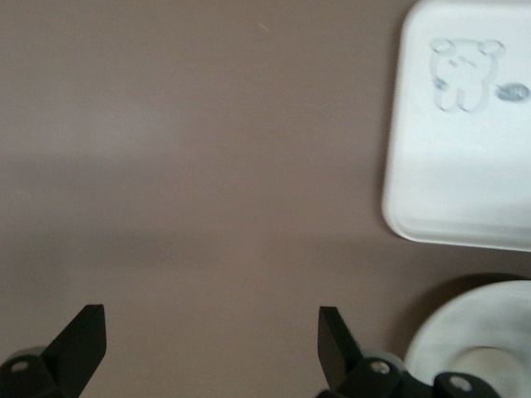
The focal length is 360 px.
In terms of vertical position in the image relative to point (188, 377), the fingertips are further up.
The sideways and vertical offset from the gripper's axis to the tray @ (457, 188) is 0.214 m to the right and 0.049 m up.
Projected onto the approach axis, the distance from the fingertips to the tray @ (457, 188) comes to 0.171 m.
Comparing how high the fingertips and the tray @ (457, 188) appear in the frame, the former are lower.
